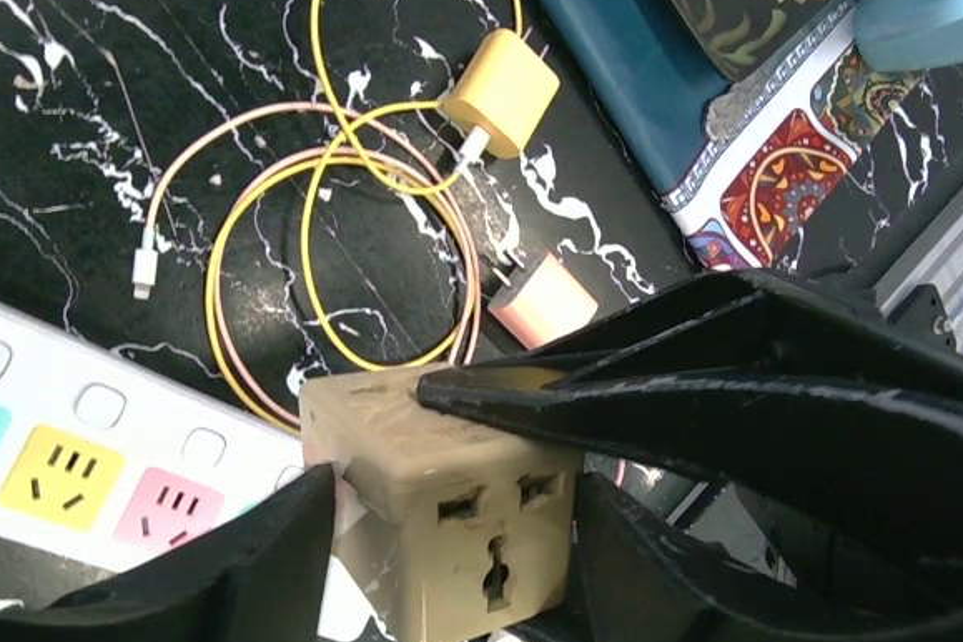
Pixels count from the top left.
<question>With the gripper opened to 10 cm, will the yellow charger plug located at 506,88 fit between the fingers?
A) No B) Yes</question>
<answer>B</answer>
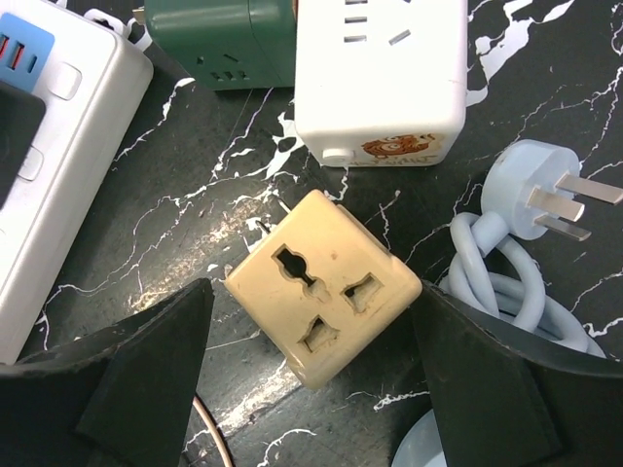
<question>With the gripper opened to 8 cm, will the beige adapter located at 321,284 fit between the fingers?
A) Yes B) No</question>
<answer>A</answer>
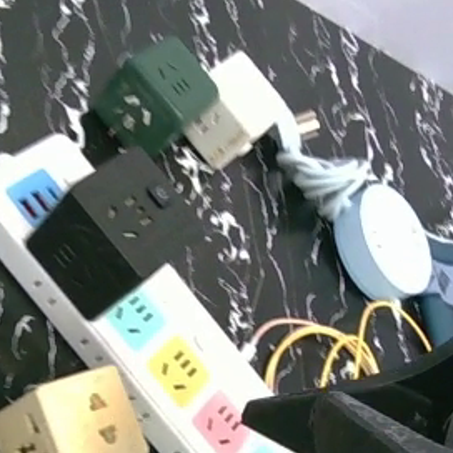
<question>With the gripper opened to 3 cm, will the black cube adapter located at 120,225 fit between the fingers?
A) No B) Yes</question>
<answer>A</answer>
